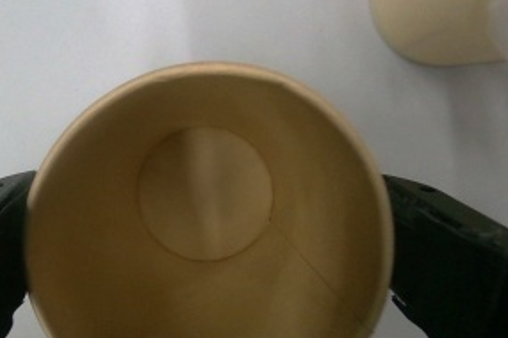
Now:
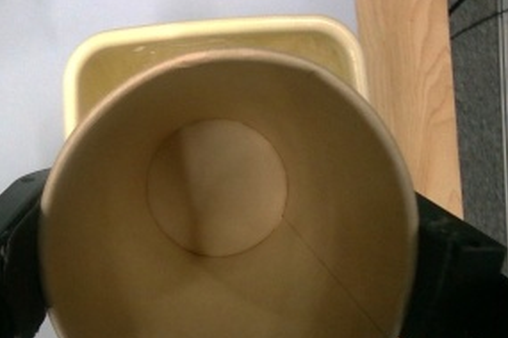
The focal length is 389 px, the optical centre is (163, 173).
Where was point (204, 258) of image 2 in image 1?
moved
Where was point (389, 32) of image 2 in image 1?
out of view
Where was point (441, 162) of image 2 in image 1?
out of view
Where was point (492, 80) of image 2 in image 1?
out of view
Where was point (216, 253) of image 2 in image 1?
moved
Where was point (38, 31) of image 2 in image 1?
out of view
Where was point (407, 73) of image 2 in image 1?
out of view
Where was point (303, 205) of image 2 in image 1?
moved
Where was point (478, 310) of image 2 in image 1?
on the gripper
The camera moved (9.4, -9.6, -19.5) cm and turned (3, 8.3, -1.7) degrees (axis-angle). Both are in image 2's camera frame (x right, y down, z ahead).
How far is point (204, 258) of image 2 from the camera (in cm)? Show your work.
In image 1: it moved, so can't triangulate
Depth ≈ 14.6 cm
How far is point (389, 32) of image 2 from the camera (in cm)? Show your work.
In image 1: out of view, so can't triangulate
Depth ≈ 36.4 cm
